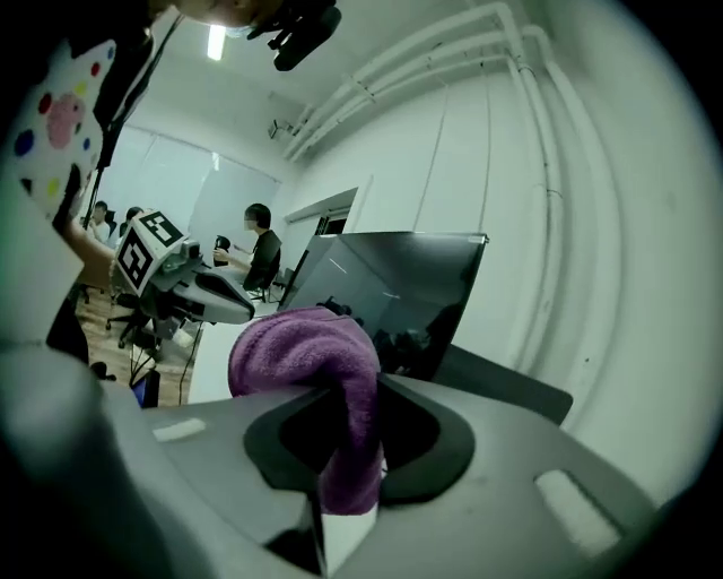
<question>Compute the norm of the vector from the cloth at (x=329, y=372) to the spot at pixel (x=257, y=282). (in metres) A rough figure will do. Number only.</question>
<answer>1.15</answer>
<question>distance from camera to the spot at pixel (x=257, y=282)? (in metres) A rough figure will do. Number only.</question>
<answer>1.03</answer>
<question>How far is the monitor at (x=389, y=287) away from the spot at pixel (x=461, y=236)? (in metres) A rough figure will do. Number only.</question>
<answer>0.15</answer>
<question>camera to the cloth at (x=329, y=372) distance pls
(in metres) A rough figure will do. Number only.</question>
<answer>0.09</answer>
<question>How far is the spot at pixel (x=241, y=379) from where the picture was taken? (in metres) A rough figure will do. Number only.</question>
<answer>0.08</answer>
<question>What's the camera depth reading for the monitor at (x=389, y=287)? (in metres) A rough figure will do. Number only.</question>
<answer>0.31</answer>
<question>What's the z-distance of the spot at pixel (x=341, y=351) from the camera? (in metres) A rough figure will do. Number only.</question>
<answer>0.10</answer>
